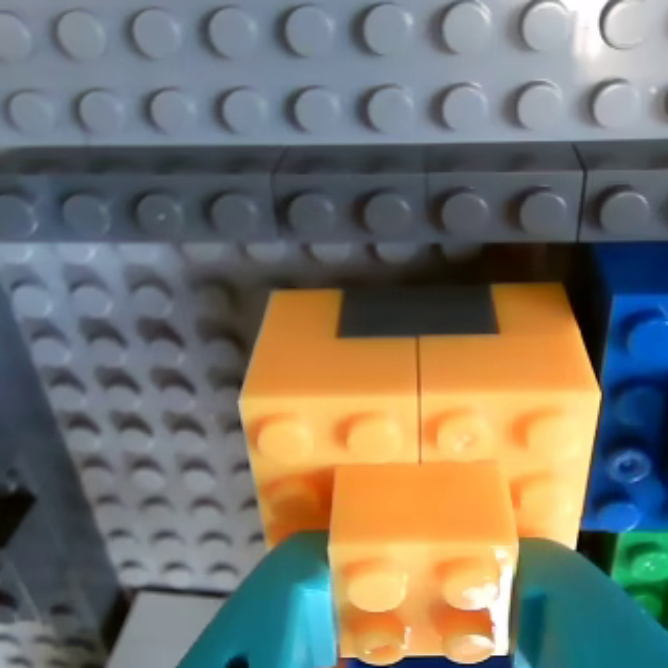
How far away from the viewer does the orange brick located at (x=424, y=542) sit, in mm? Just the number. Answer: 69
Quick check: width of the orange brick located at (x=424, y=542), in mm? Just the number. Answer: 17
